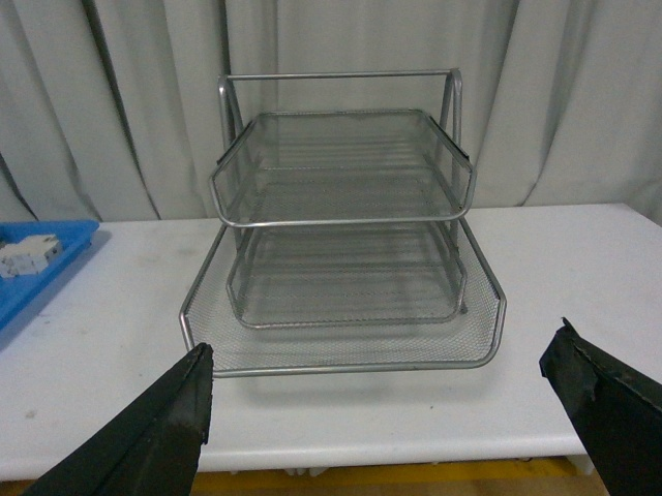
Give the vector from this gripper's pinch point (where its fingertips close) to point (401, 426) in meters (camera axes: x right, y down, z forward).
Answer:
(0.056, 0.135, 0.271)

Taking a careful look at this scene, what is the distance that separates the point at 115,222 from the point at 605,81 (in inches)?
32.48

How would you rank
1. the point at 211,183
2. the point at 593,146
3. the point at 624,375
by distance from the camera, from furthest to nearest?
1. the point at 593,146
2. the point at 211,183
3. the point at 624,375

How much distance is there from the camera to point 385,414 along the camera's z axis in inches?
15.02

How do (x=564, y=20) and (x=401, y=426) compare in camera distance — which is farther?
(x=564, y=20)

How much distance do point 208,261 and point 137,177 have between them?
0.385 meters

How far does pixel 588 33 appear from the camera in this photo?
57.4cm

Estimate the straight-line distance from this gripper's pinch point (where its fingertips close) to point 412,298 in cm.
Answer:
43.7

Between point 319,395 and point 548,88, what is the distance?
21.82 inches

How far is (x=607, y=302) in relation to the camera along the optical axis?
1.680ft

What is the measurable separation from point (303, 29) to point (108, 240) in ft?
1.490

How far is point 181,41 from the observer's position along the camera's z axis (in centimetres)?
56.1

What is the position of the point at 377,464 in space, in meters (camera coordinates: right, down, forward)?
(0.040, 0.185, 0.357)

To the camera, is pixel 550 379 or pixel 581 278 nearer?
pixel 550 379

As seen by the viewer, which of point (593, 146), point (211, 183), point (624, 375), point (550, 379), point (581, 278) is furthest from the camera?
point (593, 146)

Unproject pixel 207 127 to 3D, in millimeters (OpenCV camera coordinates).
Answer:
(-189, -191, 626)

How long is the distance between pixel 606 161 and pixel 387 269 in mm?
426

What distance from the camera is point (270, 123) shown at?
0.642m

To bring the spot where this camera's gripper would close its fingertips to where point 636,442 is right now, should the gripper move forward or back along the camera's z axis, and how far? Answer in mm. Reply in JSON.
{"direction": "back", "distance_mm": 25}

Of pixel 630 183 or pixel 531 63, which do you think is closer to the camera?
pixel 531 63

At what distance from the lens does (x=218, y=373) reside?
312 millimetres

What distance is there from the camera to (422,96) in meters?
0.626

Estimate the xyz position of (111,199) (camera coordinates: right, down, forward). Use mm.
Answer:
(-380, -91, 705)

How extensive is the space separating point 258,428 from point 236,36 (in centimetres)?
50.4

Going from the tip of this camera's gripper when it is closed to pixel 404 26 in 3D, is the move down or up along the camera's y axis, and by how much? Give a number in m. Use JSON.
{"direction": "up", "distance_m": 0.341}

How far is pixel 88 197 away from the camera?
27.76 inches

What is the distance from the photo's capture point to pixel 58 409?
401 mm
